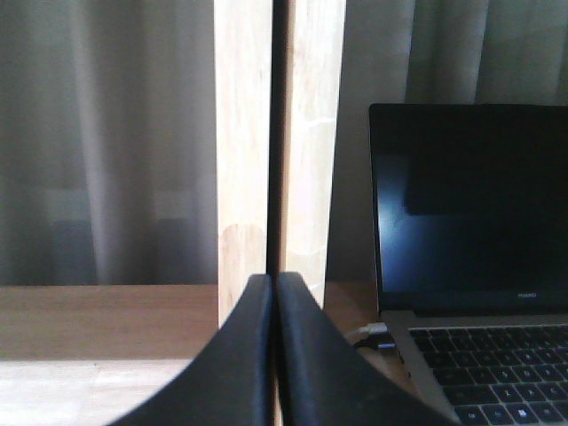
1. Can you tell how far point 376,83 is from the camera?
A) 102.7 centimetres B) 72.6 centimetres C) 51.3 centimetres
C
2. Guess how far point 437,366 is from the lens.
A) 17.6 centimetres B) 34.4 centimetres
B
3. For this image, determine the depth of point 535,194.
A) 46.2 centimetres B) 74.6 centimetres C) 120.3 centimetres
A
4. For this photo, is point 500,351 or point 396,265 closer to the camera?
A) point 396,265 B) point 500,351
B
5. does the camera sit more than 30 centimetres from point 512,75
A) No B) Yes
B
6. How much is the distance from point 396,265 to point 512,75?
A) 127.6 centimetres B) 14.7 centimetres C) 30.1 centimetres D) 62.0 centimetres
C
